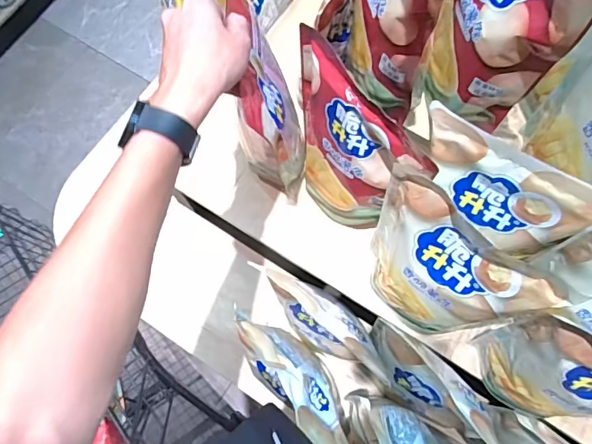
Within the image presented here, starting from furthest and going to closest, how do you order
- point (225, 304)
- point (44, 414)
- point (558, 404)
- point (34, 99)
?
1. point (34, 99)
2. point (225, 304)
3. point (558, 404)
4. point (44, 414)

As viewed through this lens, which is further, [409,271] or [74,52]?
[74,52]

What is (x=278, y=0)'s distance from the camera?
796mm

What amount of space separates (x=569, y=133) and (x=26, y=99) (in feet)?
6.388

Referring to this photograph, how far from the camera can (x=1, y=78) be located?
183.7 cm

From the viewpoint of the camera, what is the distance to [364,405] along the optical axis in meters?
0.481

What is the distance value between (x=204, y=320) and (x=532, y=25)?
0.620 m

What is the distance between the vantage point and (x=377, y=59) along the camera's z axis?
494 millimetres

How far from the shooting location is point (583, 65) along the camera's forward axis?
420 millimetres

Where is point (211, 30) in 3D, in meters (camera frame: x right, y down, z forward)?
(-0.068, -0.155, 0.372)

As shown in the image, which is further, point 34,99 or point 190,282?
point 34,99

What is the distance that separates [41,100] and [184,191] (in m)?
1.457

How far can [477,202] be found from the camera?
492mm

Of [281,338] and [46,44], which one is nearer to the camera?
[281,338]

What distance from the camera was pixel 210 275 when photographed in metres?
0.803

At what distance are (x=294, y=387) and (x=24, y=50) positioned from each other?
196.5 cm

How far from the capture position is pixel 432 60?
0.537 meters

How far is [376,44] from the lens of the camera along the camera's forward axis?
483 millimetres

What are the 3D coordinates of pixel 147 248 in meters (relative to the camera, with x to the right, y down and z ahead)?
(-0.104, 0.018, 0.323)

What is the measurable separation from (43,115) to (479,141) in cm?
182.3

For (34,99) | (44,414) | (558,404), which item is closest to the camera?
(44,414)

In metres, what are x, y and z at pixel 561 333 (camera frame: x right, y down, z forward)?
(0.232, 0.098, 0.402)

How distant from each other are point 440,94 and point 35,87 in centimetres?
180.9
